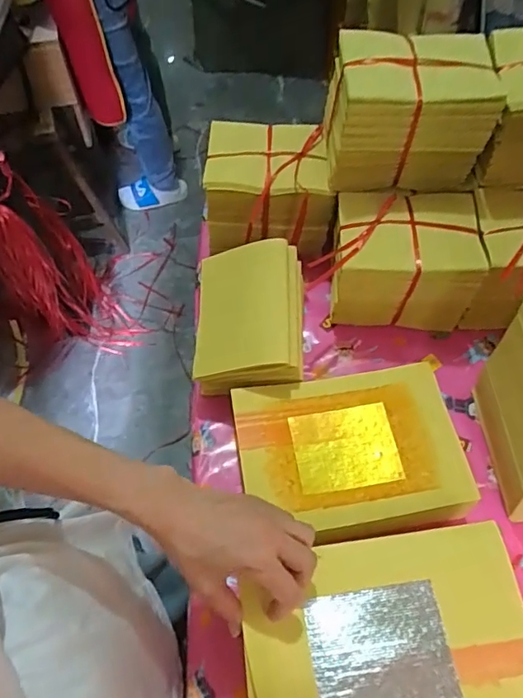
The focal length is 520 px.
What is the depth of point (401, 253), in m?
0.587
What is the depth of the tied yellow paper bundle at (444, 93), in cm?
60.3
